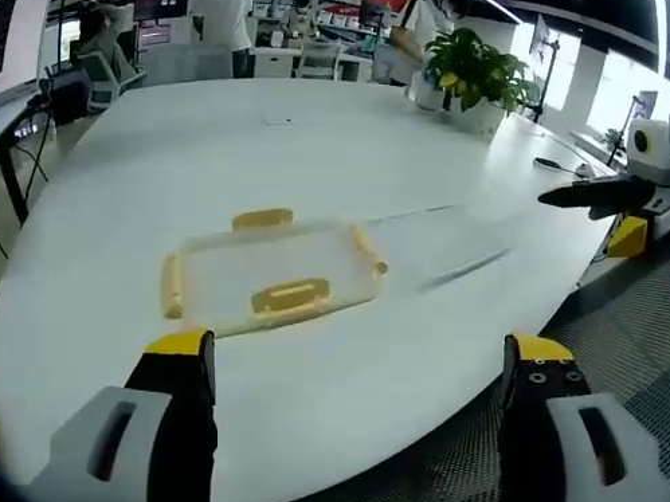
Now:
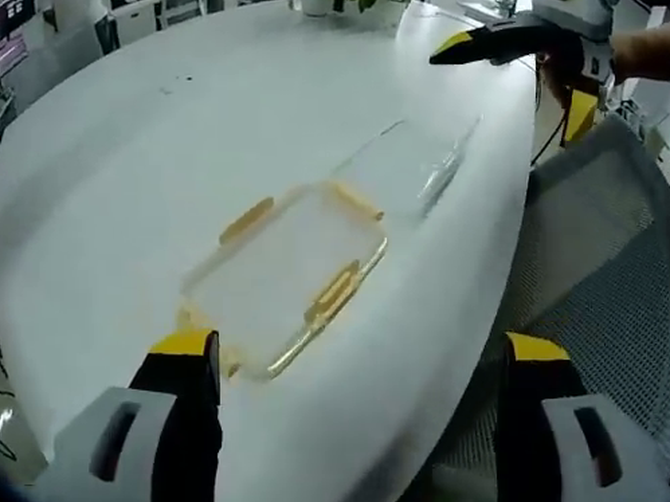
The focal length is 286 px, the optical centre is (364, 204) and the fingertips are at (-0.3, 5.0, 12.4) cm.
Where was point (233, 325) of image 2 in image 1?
[201, 288]
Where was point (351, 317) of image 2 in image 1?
[306, 331]
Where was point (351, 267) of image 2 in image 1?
[316, 282]
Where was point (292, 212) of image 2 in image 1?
[308, 236]
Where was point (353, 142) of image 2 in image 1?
[397, 208]
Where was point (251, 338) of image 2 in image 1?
[205, 305]
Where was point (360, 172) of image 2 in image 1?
[384, 232]
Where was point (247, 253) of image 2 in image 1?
[251, 248]
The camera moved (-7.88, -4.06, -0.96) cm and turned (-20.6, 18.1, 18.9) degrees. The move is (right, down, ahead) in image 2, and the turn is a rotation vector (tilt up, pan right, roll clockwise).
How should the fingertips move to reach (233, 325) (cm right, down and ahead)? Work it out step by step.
In image 1: (201, 288)
Lens distortion: large, but it mostly cancels out here
With the camera's turn undone = (201, 288) rotated by (20.6, -18.1, -18.9) degrees = (102, 263)
Disparity in x = 102 - 233 = -131 px
Pixels from centre = 102 - 364 = -262 px
Depth = (focal length * move right - pixels from centre * move ahead) / disparity = (286 * (-7.88) - (-262) * (-0.96)) / (-131) = (-2253.68 - 251.52) / (-131) = -2505.2 / (-131) = 19.1 cm
Right of the camera ~ -10.2 cm
Down from the camera ~ 9.4 cm
From the fingertips = (right, down, depth) - fingertips = (-10.2, 9.4, 19.1) - (-0.3, 5.0, 12.4) = (-9.9, 4.4, 6.7) cm
Would the fingertips close on that exact spot? no
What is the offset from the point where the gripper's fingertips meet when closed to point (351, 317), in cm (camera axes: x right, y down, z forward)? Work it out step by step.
In image 1: (306, 331)
Lens distortion: small
With the camera's turn undone = (306, 331) rotated by (20.6, -18.1, -18.9) degrees = (244, 254)
Disparity in x = 244 - 351 = -107 px
Pixels from centre = 244 - 364 = -120 px
Depth = (focal length * move right - pixels from centre * move ahead) / disparity = (286 * (-7.88) - (-120) * (-0.96)) / (-107) = (-2253.68 - 115.2) / (-107) = -2368.88 / (-107) = 22.1 cm
Right of the camera ~ -1.1 cm
Down from the camera ~ 9.3 cm
From the fingertips = (right, down, depth) - fingertips = (-1.1, 9.3, 22.1) - (-0.3, 5.0, 12.4) = (-0.8, 4.3, 9.7) cm
Would the fingertips close on that exact spot? no
